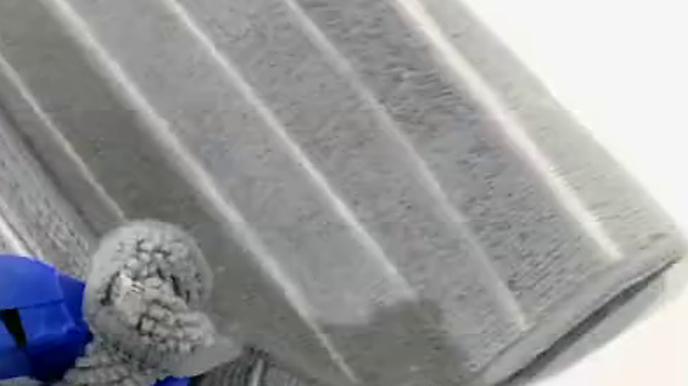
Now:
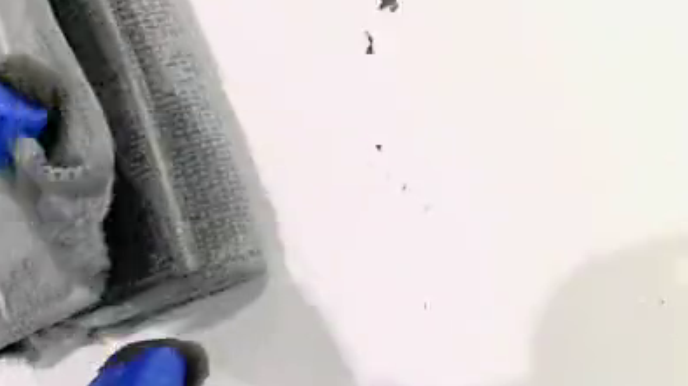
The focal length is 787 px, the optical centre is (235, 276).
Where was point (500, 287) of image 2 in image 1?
out of view
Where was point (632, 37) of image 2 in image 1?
out of view
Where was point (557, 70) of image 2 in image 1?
out of view
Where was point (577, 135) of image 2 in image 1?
out of view
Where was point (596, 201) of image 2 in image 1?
out of view
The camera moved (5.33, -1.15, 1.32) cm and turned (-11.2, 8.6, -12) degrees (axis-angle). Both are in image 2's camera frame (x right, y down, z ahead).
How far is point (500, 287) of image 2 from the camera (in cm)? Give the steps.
Match in image 1: out of view, so can't triangulate
Depth by eye ≈ 15.4 cm
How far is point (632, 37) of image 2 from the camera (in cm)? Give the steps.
Match in image 1: out of view, so can't triangulate
Depth by eye ≈ 13.2 cm
